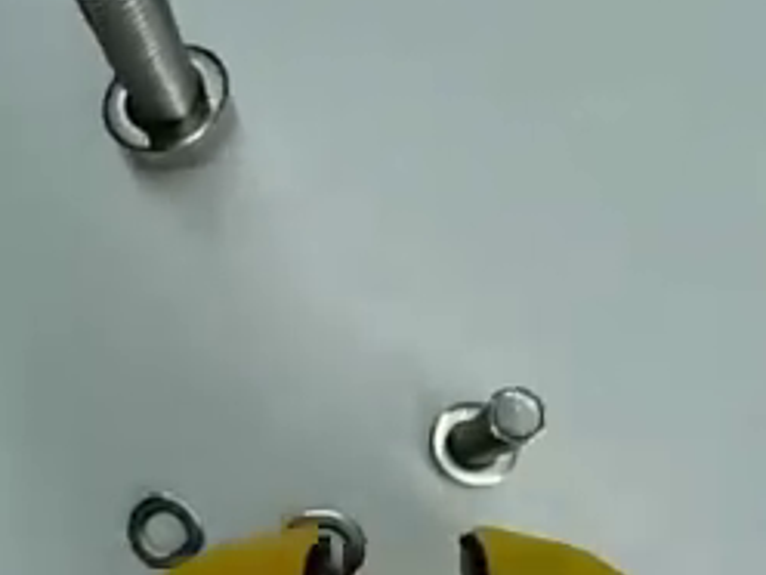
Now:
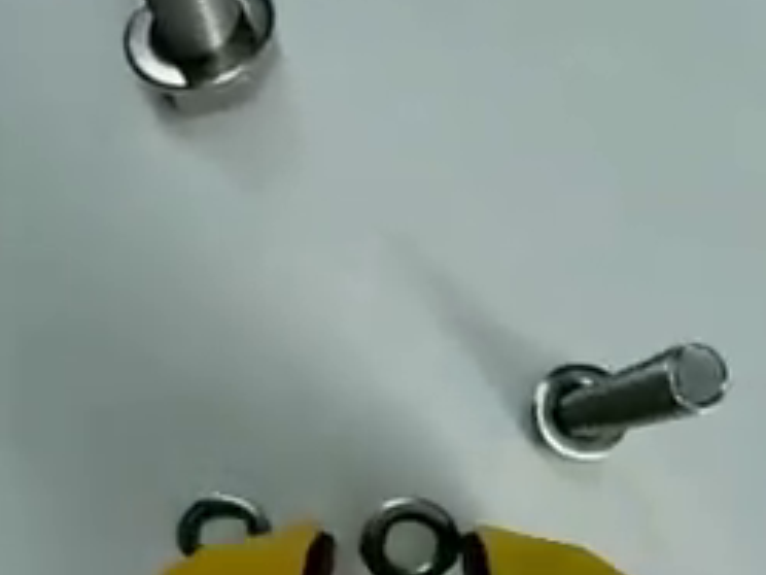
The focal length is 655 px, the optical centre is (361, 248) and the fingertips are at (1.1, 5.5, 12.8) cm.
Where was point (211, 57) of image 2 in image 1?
[178, 121]
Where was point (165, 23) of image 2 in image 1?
[134, 95]
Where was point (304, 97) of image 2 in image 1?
[263, 155]
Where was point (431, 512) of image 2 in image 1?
[345, 524]
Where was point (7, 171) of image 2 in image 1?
[3, 213]
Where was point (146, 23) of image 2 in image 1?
[121, 92]
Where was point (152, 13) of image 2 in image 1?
[124, 86]
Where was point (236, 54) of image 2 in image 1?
[197, 120]
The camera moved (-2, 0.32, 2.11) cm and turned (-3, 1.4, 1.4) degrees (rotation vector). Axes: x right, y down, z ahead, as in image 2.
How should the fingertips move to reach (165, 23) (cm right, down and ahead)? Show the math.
Same point in image 1: (134, 95)
Lens distortion: significant, but it mostly cancels in the depth
Without the rotation = (134, 95) rotated by (3, -1.4, -1.4) degrees = (108, 63)
Shift in x = 108 − 165 = -57 px
Pixels from centre = 108 − 361 = -253 px
Depth = (focal length × move right − pixels from centre × move ahead) / shift = (655 × (-2) − (-253) × 2.11) / (-57) = (-1310 − (-533.83)) / (-57) = -776.17 / (-57) = 13.6 cm
Right of the camera ≈ -4.4 cm
Down from the camera ≈ -5.1 cm
Offset = (right, down, depth) − fingertips = (-4.4, -5.1, 13.6) − (1.1, 5.5, 12.8) = (-5.5, -10.6, 0.8) cm
Between the fingers? no
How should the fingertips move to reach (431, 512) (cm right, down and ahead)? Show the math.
Same point in image 1: (345, 524)
Lens distortion: significant, but it mostly cancels in the depth
Without the rotation = (345, 524) rotated by (3, -1.4, -1.4) degrees = (336, 485)
Shift in x = 336 − 431 = -95 px
Pixels from centre = 336 − 361 = -25 px
Depth = (focal length × move right − pixels from centre × move ahead) / shift = (655 × (-2) − (-25) × 2.11) / (-95) = (-1310 − (-52.75)) / (-95) = -1257.25 / (-95) = 13.2 cm
Right of the camera ≈ 1.5 cm
Down from the camera ≈ 5.7 cm
Offset = (right, down, depth) − fingertips = (1.5, 5.7, 13.2) − (1.1, 5.5, 12.8) = (0.4, 0.2, 0.4) cm
Between the fingers? maybe
